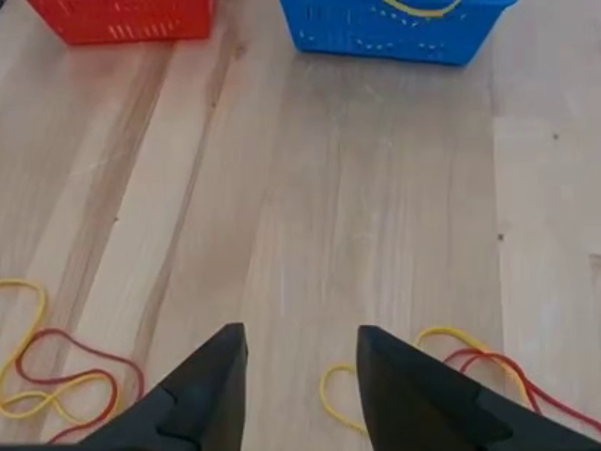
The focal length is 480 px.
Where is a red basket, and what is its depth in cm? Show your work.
Pixel: (76, 22)
Edge pixels: (46, 21), (210, 21)
Size in pixels = 210 - 46 = 164 px
Physical size ~ 12.9 cm
Distance from the camera = focal length * physical size / size in pixels = 480 * 12.9 / 164 = 37.8 cm
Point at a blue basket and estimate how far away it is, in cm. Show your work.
Pixel: (367, 28)
Edge pixels: (290, 32), (488, 32)
Size in pixels = 488 - 290 = 198 px
Physical size ~ 13.0 cm
Distance from the camera = focal length * physical size / size in pixels = 480 * 13.0 / 198 = 31.5 cm
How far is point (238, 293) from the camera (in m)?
0.276
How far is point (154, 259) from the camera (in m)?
0.292
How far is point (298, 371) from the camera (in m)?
0.251
